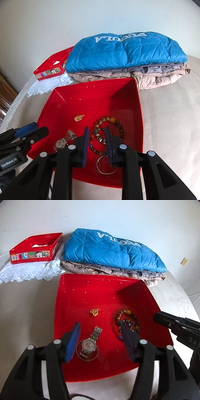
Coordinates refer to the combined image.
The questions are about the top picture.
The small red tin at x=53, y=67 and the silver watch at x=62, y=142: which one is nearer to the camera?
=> The silver watch, it seems.
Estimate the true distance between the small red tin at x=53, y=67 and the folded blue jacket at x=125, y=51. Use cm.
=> About 34.4 cm apart.
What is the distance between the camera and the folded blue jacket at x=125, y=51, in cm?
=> 27.6 cm or so.
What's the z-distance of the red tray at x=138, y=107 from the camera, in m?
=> 0.175 m, roughly.
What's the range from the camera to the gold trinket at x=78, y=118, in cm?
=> Depth: 26.4 cm.
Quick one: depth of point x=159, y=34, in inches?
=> I'd estimate 10.3 in.
